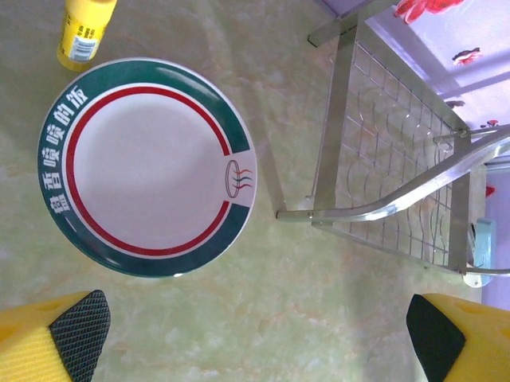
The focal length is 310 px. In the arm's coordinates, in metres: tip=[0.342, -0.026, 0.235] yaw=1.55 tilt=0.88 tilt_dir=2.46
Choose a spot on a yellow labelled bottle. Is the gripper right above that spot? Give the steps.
Yellow labelled bottle: at (88, 17)
Where the gripper would land: (113, 253)
Error right in the picture ≈ -0.042 m
Error up in the picture ≈ 0.152 m
Picture right, in the arm's axes = (cos(yaw), sin(yaw)) = (cos(1.55), sin(1.55)) = (0.021, 1.000)
Picture up, in the arm's axes = (-sin(yaw), cos(yaw)) = (-1.000, 0.021)
Move = error right · picture right + error up · picture up = -0.042 · (0.021, 1.000) + 0.152 · (-1.000, 0.021) = (-0.153, -0.039) m
New position = tip + move = (0.342, -0.026) + (-0.153, -0.039) = (0.189, -0.065) m
Distance to move = √((-0.153)² + (-0.039)²) = 0.158 m
Lined up (within 0.02 m)? 0.158 ≥ 0.02, so no
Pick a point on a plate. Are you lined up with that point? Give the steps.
Plate: at (147, 161)
Where the gripper would land: (113, 253)
Error right in the picture ≈ 0.026 m
Error up in the picture ≈ 0.085 m
Picture right, in the arm's axes = (cos(yaw), sin(yaw)) = (cos(1.55), sin(1.55)) = (0.021, 1.000)
Picture up, in the arm's axes = (-sin(yaw), cos(yaw)) = (-1.000, 0.021)
Move = error right · picture right + error up · picture up = 0.026 · (0.021, 1.000) + 0.085 · (-1.000, 0.021) = (-0.084, 0.028) m
New position = tip + move = (0.342, -0.026) + (-0.084, 0.028) = (0.258, 0.002) m
Distance to move = √((-0.084)² + 0.028²) = 0.089 m
Lined up (within 0.02 m)? 0.089 ≥ 0.02, so no
